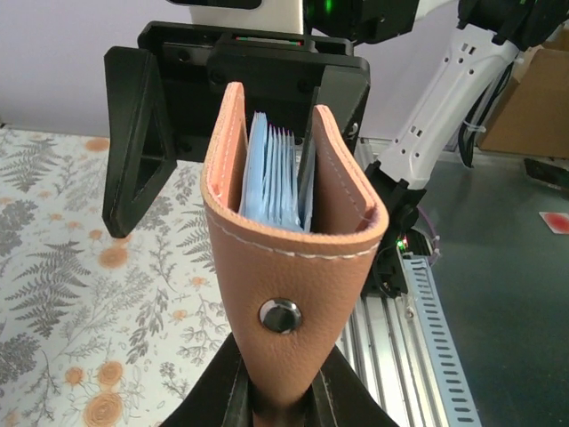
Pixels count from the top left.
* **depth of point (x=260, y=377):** 0.07 metres
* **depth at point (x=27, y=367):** 0.43 metres
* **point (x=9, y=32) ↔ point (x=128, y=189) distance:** 0.76 metres
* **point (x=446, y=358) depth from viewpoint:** 0.50 metres
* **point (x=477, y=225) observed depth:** 0.70 metres
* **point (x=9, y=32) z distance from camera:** 0.68 metres
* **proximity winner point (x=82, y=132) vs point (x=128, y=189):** Point (x=128, y=189)
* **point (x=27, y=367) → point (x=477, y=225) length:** 0.71 metres
